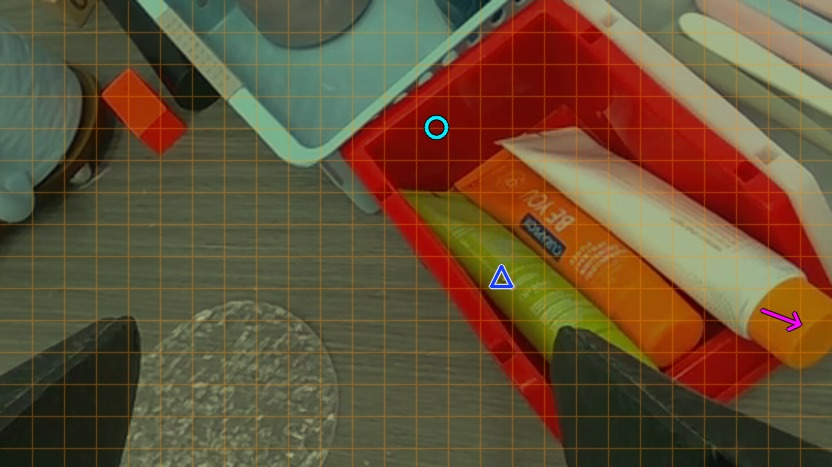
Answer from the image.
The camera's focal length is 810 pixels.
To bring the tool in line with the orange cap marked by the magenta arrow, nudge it right.
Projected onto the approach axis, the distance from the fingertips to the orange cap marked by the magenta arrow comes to 7.3 cm.
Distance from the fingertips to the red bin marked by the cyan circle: 24.4 cm.
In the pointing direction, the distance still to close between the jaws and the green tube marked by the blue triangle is 12.4 cm.
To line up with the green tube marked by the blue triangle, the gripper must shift right.
